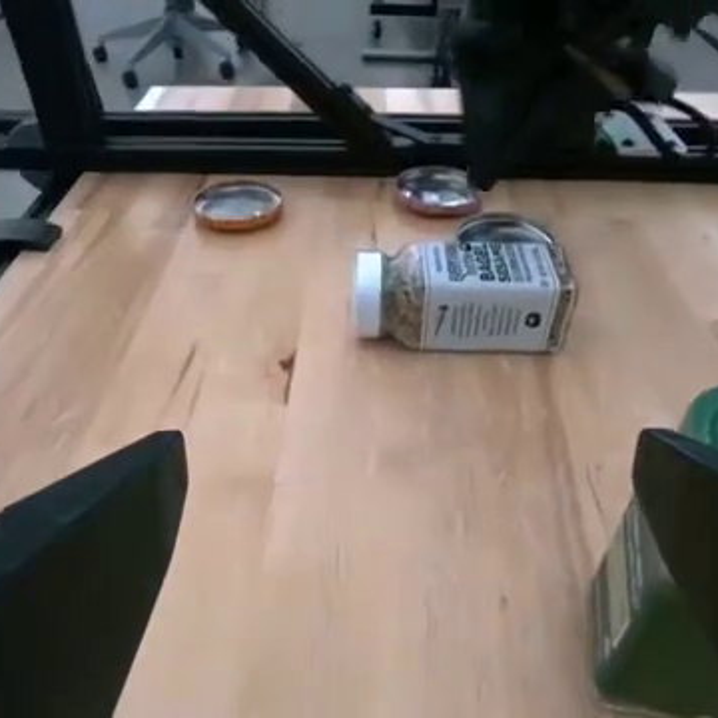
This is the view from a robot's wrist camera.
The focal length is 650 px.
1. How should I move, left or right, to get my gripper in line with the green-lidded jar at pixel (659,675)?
right
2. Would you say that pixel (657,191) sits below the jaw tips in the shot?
no
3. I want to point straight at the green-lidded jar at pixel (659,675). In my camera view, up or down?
down
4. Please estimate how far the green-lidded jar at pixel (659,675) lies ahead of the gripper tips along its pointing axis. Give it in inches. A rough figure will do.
2
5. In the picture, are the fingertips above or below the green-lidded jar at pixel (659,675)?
above
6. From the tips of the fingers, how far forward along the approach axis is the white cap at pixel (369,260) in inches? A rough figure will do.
9
